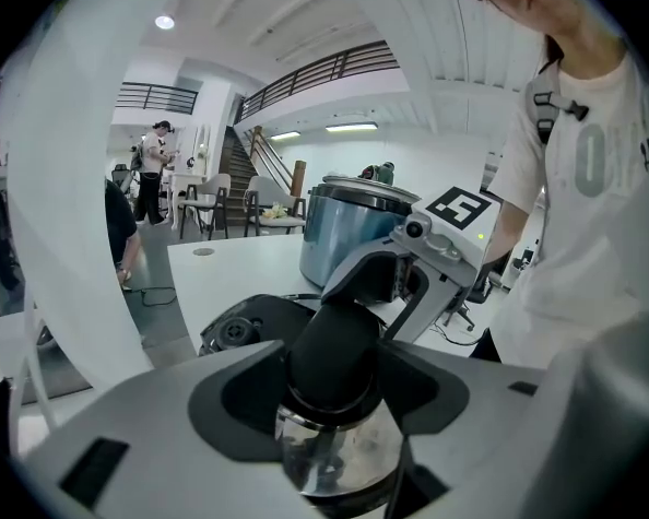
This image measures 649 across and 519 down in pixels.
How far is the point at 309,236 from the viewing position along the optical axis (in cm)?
31.0

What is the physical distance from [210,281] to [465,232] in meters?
0.40

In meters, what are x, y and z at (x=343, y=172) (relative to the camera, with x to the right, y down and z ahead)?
(0.423, -1.979, 3.480)

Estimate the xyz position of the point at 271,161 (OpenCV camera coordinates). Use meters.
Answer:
(-1.165, -2.163, 3.258)

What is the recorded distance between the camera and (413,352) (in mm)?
65

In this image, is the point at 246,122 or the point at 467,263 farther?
the point at 246,122

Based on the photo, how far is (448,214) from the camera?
14.0 cm

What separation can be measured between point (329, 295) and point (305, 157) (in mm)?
4771

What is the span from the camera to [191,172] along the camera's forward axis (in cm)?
191.1

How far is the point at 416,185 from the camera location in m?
2.66

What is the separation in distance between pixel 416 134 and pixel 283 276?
364.2cm

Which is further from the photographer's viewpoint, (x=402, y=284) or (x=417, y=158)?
(x=417, y=158)

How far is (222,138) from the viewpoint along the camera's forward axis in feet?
5.50

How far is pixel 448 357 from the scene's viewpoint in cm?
5.3

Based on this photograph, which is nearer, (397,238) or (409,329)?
(409,329)

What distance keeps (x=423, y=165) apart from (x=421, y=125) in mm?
831

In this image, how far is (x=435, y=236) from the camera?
147mm
